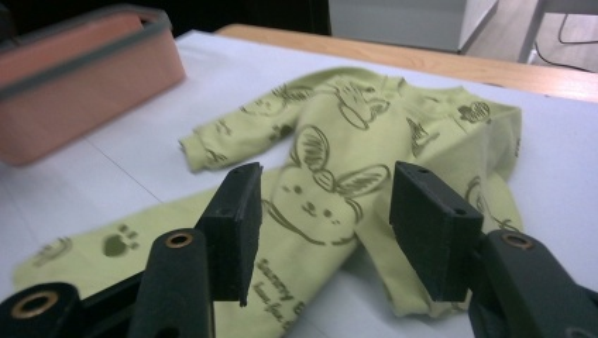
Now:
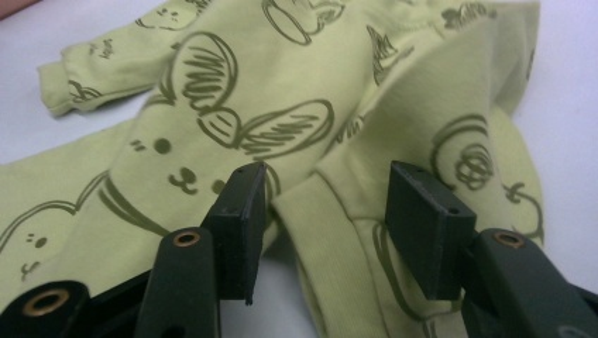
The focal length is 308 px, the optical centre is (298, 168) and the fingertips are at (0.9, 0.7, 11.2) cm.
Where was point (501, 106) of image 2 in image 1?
[498, 173]
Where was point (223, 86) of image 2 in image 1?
[323, 157]
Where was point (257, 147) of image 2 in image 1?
[345, 191]
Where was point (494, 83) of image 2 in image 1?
[491, 158]
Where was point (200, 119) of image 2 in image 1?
[314, 175]
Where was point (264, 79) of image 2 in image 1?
[343, 152]
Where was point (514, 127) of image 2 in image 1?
[508, 187]
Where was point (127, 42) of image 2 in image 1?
[239, 124]
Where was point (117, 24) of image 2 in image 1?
[226, 110]
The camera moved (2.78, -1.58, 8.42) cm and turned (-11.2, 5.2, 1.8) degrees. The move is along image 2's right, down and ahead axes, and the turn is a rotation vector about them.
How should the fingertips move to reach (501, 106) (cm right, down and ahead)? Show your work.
Same point in image 1: (498, 173)
Lens distortion: small
Without the rotation = (498, 173) rotated by (11.2, -5.2, -1.8) degrees = (463, 108)
Disparity in x = 463 - 501 = -38 px
Pixels from centre = 463 - 298 = 165 px
Depth = (focal length · move right - pixels from centre · move ahead) / disparity = (308 · 2.78 - 165 · 8.42) / (-38) = (856.24 - 1389.3) / (-38) = -533.06 / (-38) = 14.0 cm
Right of the camera = (x - centre x) · depth / focal length = (501 - 298) · 14.0 / 308 = 9.2 cm
Down from the camera = (y - centre y) · depth / focal length = (106 - 168) · 14.0 / 308 = -2.8 cm
From the fingertips = (right, down, depth) - fingertips = (9.2, -2.8, 14.0) - (0.9, 0.7, 11.2) = (8.3, -3.5, 2.8) cm
Between the fingers? no
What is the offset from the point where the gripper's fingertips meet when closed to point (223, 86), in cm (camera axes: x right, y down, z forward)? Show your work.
Same point in image 1: (323, 157)
Lens distortion: small
Without the rotation = (323, 157) rotated by (11.2, -5.2, -1.8) degrees = (294, 95)
Disparity in x = 294 - 223 = 71 px
Pixels from centre = 294 - 298 = -4 px
Depth = (focal length · move right - pixels from centre · move ahead) / disparity = (308 · 2.78 - (-4) · 8.42) / 71 = (856.24 - (-33.68)) / 71 = 889.92 / 71 = 12.5 cm
Right of the camera = (x - centre x) · depth / focal length = (223 - 298) · 12.5 / 308 = -3.0 cm
Down from the camera = (y - centre y) · depth / focal length = (86 - 168) · 12.5 / 308 = -3.3 cm
From the fingertips = (right, down, depth) - fingertips = (-3.0, -3.3, 12.5) - (0.9, 0.7, 11.2) = (-3.9, -4.0, 1.3) cm
Between the fingers? no
